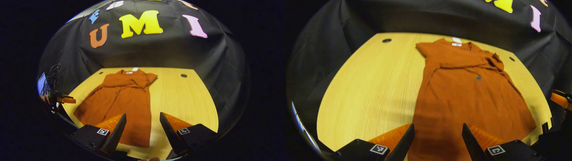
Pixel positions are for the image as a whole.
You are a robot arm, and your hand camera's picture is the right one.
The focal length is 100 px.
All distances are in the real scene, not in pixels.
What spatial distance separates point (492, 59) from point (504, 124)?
0.310m

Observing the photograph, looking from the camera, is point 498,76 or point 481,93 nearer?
point 481,93

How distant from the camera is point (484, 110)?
0.219 m

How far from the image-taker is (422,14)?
17.02 inches

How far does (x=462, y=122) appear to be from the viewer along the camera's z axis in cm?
19.7

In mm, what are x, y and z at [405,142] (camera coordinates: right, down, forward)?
(-31, 82, 95)

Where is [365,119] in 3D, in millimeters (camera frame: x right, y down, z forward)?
(-154, 100, 186)

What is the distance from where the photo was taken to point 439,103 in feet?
0.754

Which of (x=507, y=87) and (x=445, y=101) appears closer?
(x=445, y=101)

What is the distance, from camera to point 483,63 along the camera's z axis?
0.352 meters

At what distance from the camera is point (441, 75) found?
0.963ft

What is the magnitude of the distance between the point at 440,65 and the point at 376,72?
213mm

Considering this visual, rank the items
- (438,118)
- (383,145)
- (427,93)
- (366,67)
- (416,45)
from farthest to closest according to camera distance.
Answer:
1. (416,45)
2. (366,67)
3. (427,93)
4. (438,118)
5. (383,145)

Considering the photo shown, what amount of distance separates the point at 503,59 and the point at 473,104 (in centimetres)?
46.8

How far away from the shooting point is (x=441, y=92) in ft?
0.827

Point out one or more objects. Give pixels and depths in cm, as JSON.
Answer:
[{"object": "rust-orange dress", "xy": [467, 102], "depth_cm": 23.6}, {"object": "wooden table", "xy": [373, 76], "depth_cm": 28.0}]

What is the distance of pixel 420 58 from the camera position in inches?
14.14

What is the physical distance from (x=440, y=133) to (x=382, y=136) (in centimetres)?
12.7
